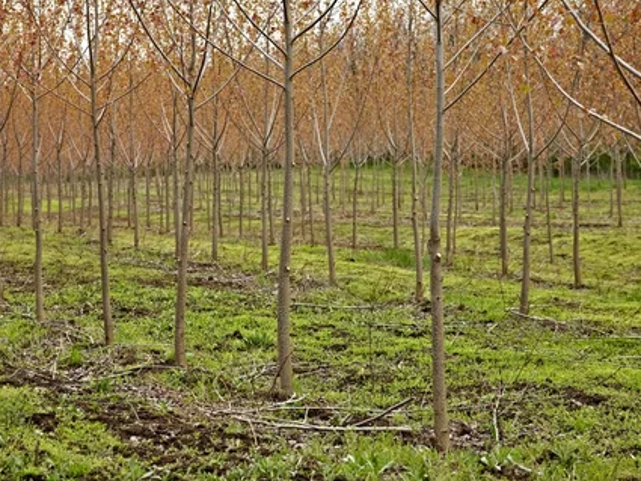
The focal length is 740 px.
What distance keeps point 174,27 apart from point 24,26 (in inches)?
97.4

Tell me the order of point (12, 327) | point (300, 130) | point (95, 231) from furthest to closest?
point (95, 231) → point (300, 130) → point (12, 327)

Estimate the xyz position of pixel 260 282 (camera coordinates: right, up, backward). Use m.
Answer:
(-1.18, -0.82, -14.43)

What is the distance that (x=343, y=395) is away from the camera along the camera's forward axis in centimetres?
713

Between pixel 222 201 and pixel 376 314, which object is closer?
pixel 376 314

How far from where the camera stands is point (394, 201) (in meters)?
18.5

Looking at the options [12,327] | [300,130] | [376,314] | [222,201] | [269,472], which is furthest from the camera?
[222,201]

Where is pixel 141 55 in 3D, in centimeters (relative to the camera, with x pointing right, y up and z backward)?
(-332, 344, -1364)

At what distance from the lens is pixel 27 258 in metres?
16.7

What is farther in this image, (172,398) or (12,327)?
(12,327)

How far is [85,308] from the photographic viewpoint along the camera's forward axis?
441 inches

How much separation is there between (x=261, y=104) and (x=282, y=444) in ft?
39.1

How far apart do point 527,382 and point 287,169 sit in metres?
3.32

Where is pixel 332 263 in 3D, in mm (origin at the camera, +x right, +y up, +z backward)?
(225, -424, -13944)

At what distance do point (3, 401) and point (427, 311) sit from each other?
7265mm

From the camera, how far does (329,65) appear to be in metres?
17.4

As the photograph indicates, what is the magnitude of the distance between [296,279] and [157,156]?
15050 millimetres

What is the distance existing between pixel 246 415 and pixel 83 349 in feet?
10.5

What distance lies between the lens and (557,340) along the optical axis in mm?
9866

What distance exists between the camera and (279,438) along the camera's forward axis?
19.2 feet

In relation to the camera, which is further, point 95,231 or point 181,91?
point 95,231

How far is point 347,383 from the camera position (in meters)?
7.64

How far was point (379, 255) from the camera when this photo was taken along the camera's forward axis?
18427mm
